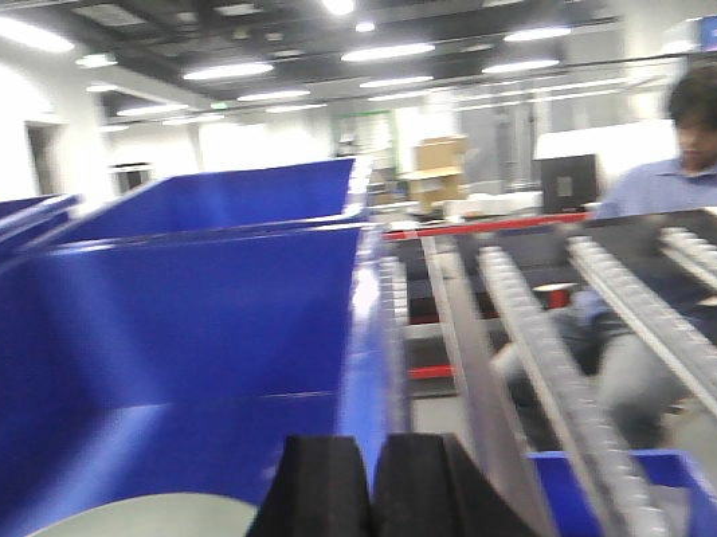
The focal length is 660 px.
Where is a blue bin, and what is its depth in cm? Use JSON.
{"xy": [318, 193], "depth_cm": 107.6}
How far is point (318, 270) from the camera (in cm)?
63.2
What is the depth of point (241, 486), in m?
0.540
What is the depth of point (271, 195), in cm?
107.6
